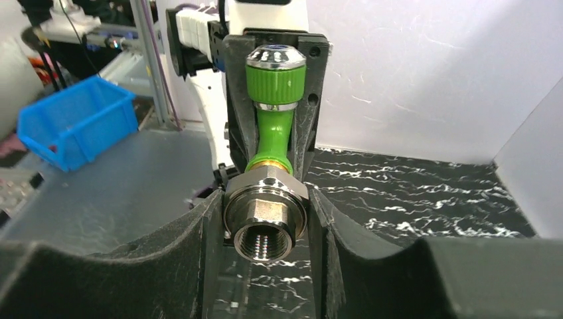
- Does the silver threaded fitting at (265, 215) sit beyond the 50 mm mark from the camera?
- yes
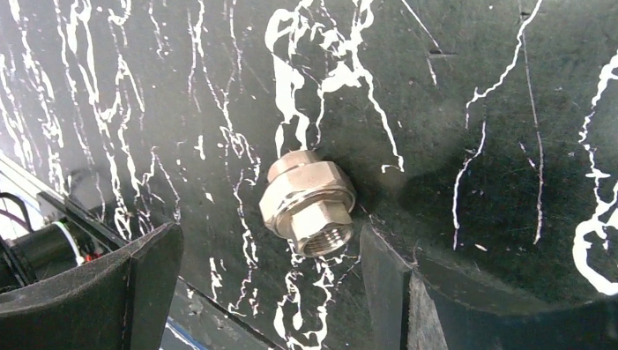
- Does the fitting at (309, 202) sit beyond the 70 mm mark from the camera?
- yes
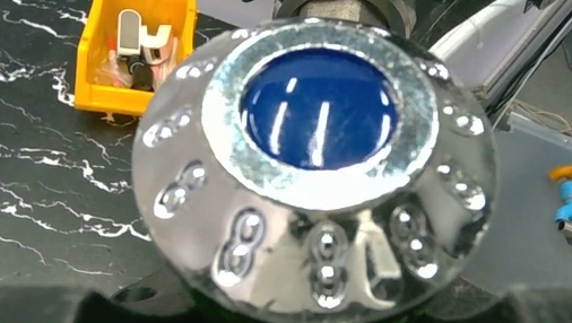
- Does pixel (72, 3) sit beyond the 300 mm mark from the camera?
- yes
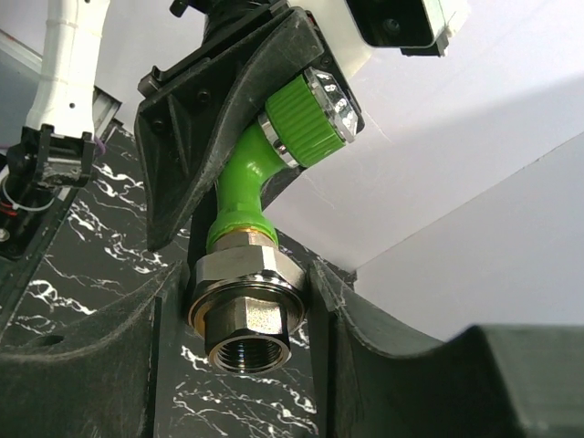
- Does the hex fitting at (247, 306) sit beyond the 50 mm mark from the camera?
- yes
